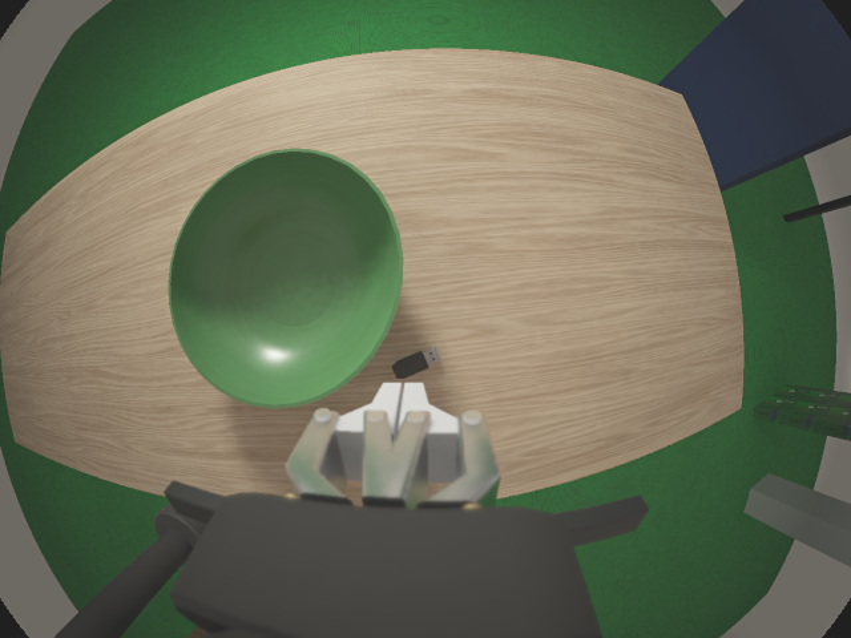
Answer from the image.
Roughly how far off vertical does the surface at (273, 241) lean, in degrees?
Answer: 80 deg
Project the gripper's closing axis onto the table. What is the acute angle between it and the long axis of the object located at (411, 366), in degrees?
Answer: 23 deg
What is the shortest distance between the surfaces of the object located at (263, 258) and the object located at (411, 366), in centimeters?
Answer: 3.7 centimeters
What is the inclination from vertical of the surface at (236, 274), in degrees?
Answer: 57 deg
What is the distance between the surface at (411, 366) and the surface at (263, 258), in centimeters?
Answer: 16.6 centimeters
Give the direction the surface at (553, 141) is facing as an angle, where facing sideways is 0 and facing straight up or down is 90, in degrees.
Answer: 90 deg
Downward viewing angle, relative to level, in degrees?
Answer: 87 deg
